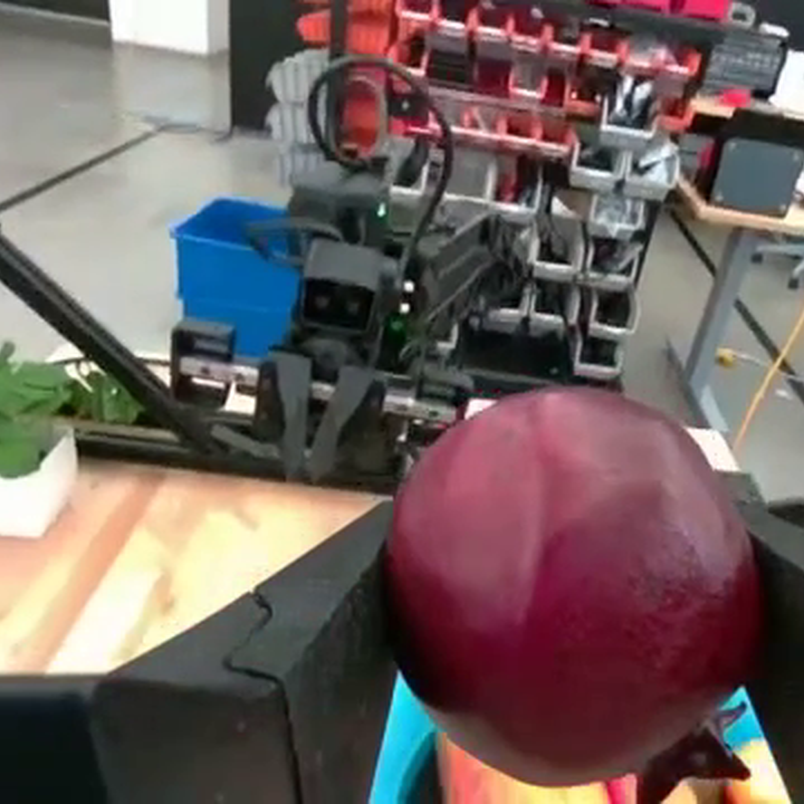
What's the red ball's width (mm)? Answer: I'd put it at 44 millimetres.
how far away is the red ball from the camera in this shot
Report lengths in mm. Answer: 78 millimetres or so.
